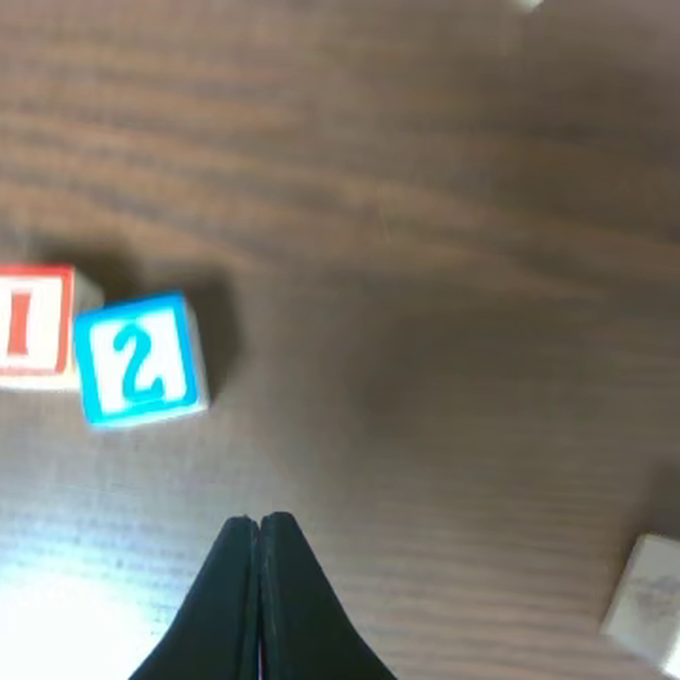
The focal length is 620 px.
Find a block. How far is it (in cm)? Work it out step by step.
Position in the image: (23, 299)
Edges: (25, 387), (35, 265)
Span in pixels = √((35 - 25)² + (387 - 265)²) = 122 px
Physical span ≈ 3.3 cm
Distance from the camera = focal length · physical span / span in pixels = 620 · 3.3 / 122 = 16.8 cm
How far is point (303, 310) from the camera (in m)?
0.190
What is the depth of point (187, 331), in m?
0.161
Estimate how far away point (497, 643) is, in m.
0.173
